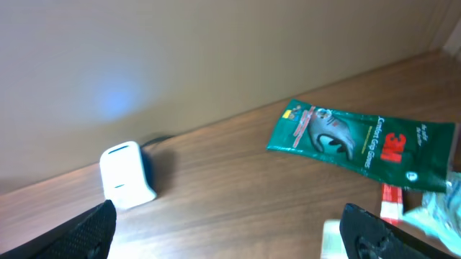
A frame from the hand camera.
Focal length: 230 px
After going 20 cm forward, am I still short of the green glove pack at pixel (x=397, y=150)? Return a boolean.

true

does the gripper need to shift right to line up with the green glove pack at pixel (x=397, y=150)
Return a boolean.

true

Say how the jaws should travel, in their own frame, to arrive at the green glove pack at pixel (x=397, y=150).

28.9 cm right / 12.8 cm down / 27.6 cm forward

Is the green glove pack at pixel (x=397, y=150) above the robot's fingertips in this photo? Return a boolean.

true

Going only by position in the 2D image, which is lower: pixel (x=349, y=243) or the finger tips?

pixel (x=349, y=243)

